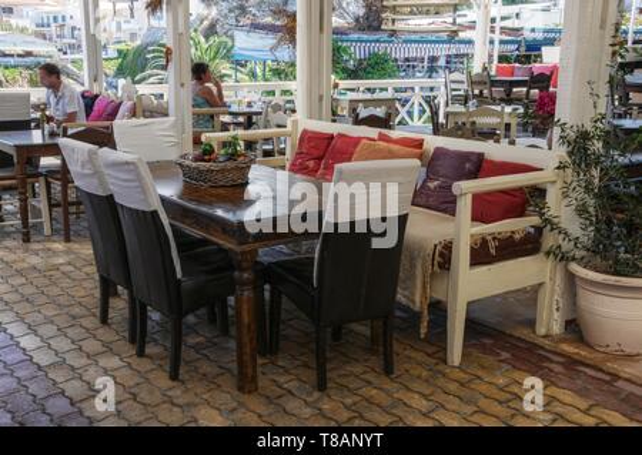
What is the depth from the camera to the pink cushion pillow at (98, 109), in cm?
722.7
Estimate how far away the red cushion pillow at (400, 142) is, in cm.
437.9
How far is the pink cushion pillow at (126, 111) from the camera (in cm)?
680.1
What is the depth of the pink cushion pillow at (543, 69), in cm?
1182.0
